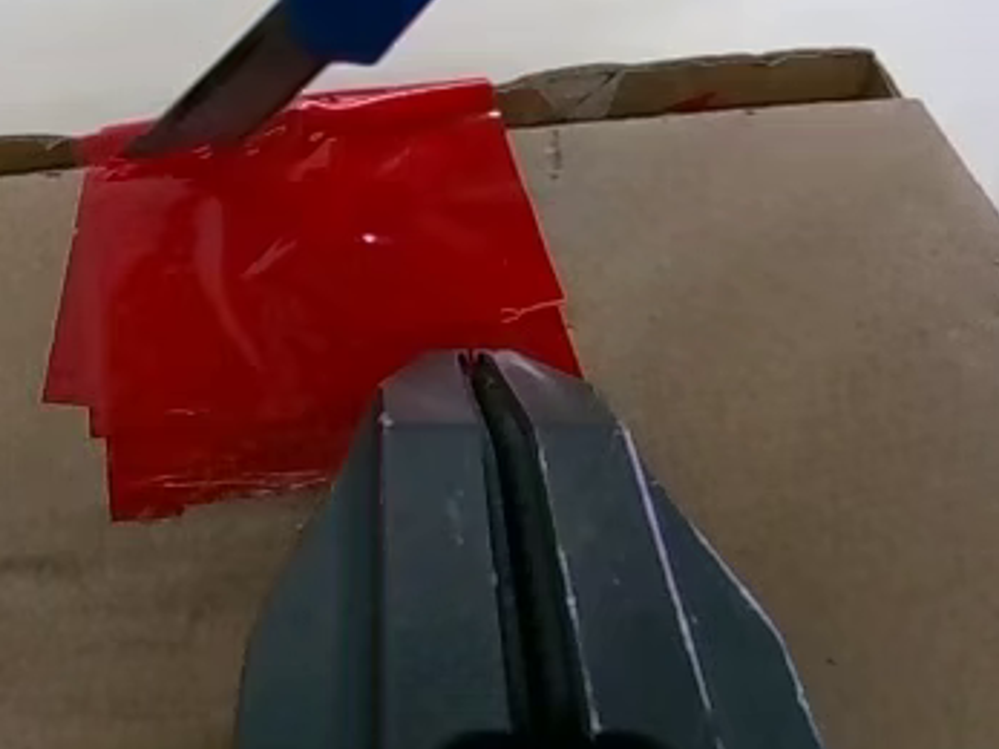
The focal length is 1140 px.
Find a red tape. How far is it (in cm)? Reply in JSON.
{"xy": [251, 283], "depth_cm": 11.2}
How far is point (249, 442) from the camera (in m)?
0.101
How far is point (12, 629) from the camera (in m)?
0.091
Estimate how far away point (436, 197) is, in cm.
12.1
